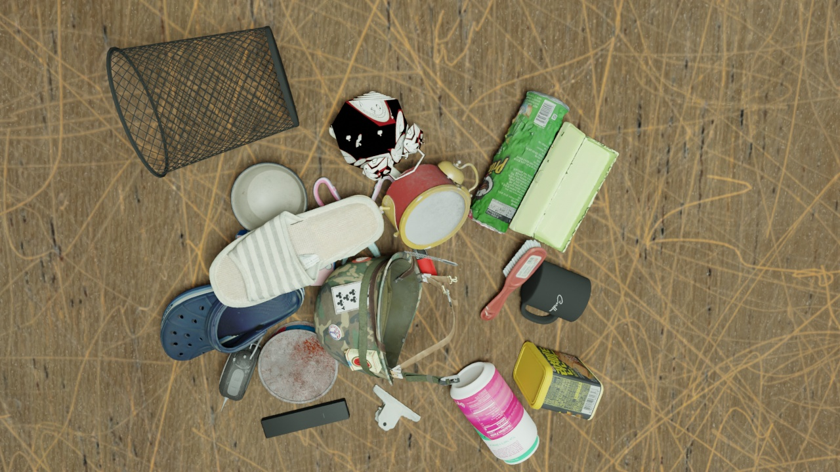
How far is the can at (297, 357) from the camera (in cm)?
100.4
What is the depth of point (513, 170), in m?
0.907
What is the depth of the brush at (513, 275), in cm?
99.0
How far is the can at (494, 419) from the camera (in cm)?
101.9
